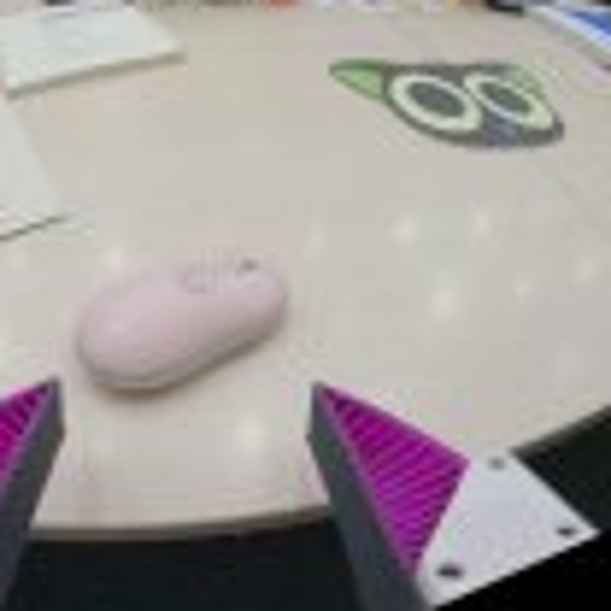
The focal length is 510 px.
Pixel (190,408) appears at a camera distance of 22.4 cm.
Pixel (508,443) and pixel (249,572) sit about 83.0 cm from each other.
The additional distance from the camera to pixel (320,14), beyond pixel (343,361), is 33.9 cm.
As the crow flies, pixel (320,14) to pixel (190,408) is 56.0 cm.
Pixel (472,537) is at a depth of 8.8 cm.
Pixel (202,108) has a depth from the camera of 39.7 cm.
As the crow flies, pixel (472,537) to pixel (202,108) is 39.0 cm.
